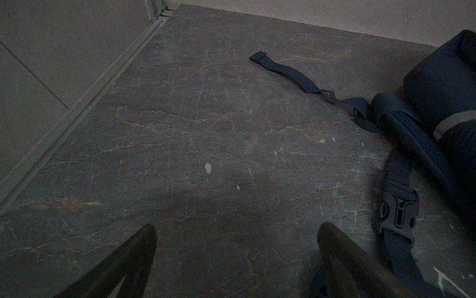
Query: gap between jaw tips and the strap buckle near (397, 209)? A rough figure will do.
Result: 0.14 meters
